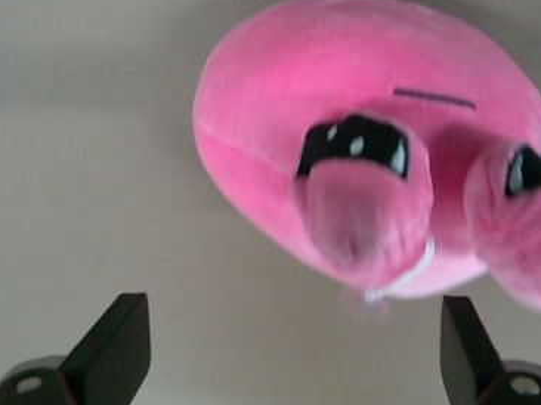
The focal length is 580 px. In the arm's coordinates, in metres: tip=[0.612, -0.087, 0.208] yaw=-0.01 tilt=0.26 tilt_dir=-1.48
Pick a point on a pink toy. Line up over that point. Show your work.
Pink toy: pixel (382, 141)
Where the gripper would land: (299, 198)
Gap right in the picture ~ 0.030 m
Gap up in the picture ~ 0.042 m
Picture right, in the arm's axes = (cos(yaw), sin(yaw)) = (cos(-0.01), sin(-0.01)) = (1.000, -0.010)
Picture up, in the arm's axes = (-sin(yaw), cos(yaw)) = (0.010, 1.000)
Move = gap right * picture right + gap up * picture up = 0.030 * (1.000, -0.010) + 0.042 * (0.010, 1.000) = (0.030, 0.042) m
Goal = tip + move = (0.612, -0.087) + (0.030, 0.042) = (0.642, -0.045) m
Distance to move = sqrt(0.030**2 + 0.042**2) = 0.052 m
Lined up to begin with (within 0.02 m)? 0.052 >= 0.02, so no
